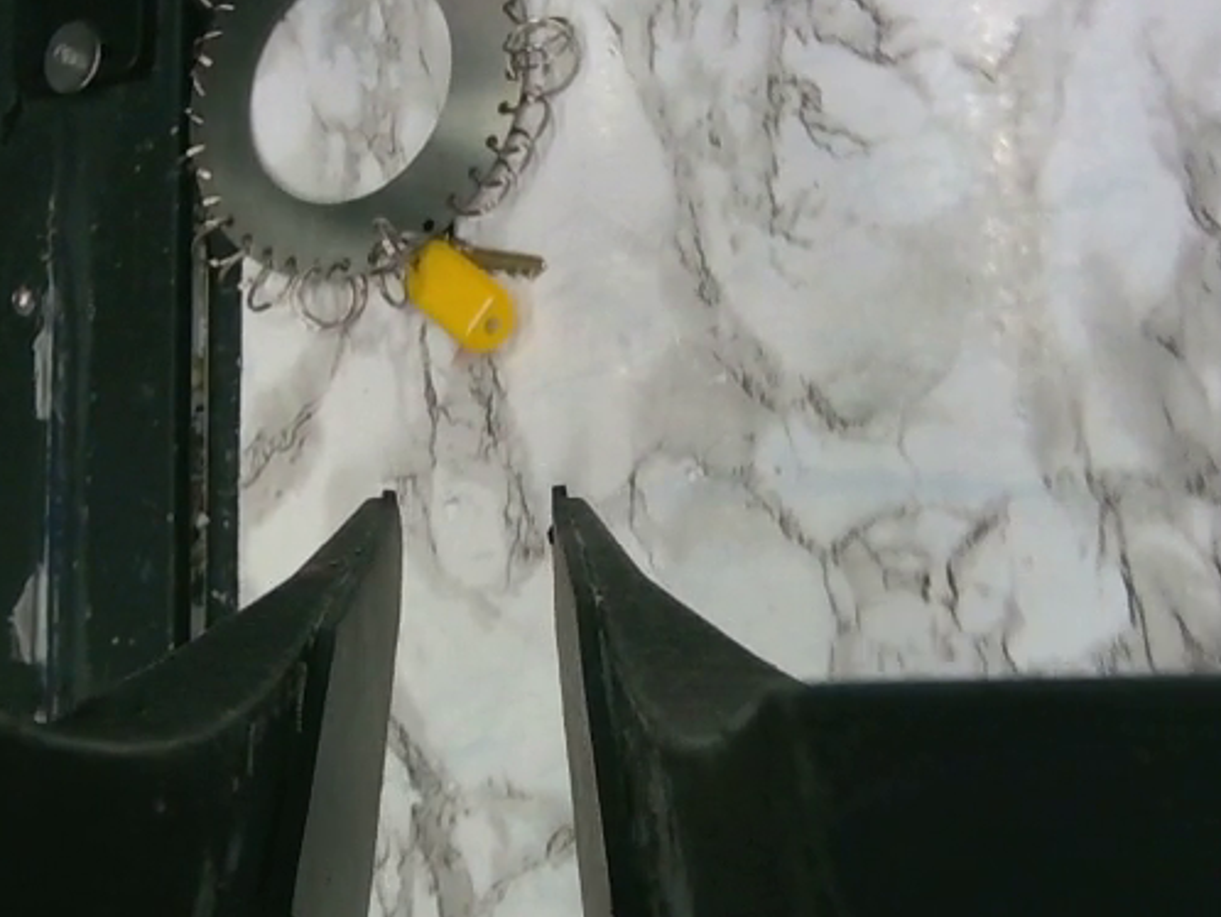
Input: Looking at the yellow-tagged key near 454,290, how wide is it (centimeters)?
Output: 2.2 centimeters
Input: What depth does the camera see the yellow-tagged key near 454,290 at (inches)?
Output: 12.1 inches
